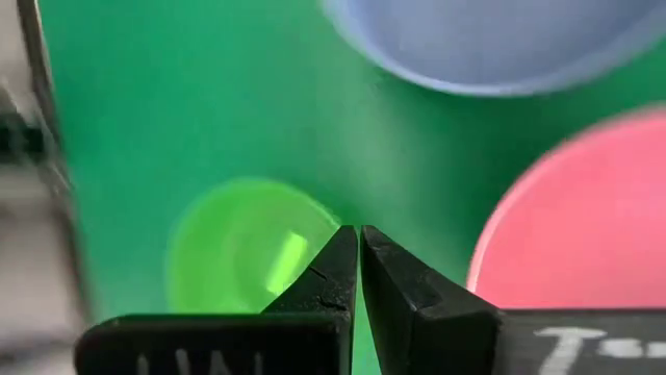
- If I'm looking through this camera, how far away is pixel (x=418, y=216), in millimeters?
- 215 millimeters, roughly.
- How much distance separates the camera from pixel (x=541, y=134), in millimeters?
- That's 193 millimeters.
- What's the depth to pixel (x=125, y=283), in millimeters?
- About 289 millimeters.
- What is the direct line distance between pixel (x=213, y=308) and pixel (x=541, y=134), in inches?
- Around 9.1 inches, point to point.
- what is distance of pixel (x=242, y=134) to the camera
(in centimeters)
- 24.9 centimeters or so.
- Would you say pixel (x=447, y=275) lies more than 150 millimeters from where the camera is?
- Yes.
